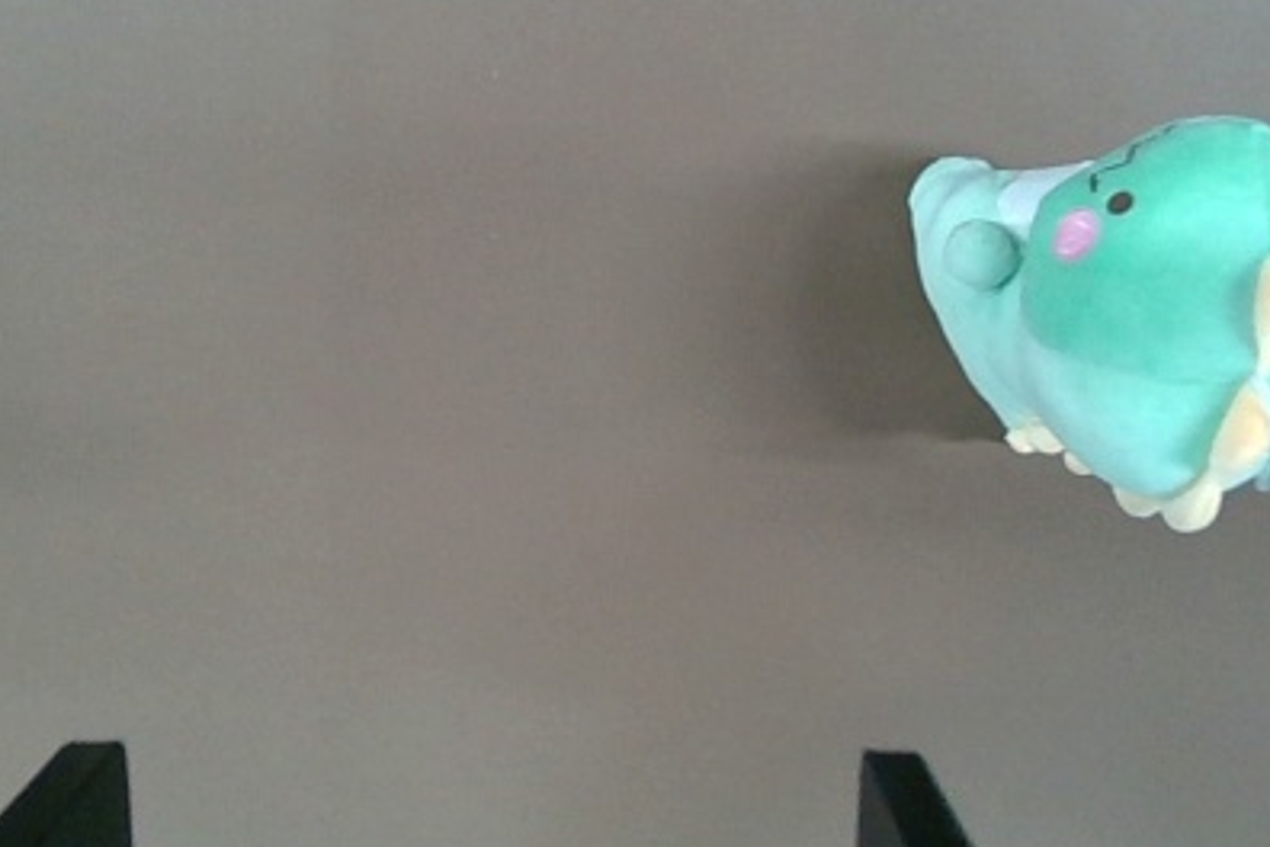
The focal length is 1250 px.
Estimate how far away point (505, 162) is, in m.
0.535
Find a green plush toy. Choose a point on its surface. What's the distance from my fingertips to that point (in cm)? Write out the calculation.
Where the fingertips would meet: at (506, 781), depth ≈ 16.4 cm
Green plush toy: at (1152, 306), depth ≈ 37.8 cm
Ahead = object depth - fingertip depth = 37.8 - 16.4 = 21.4 cm
Right of the fingertips ≈ 18.4 cm
Down from the fingertips ≈ -6.7 cm
Distance = √(ahead² + right² + down²) = √(21.4² + 18.4² + (-6.7)²) = 29.0 cm
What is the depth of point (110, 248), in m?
0.546
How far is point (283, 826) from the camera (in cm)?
62.6
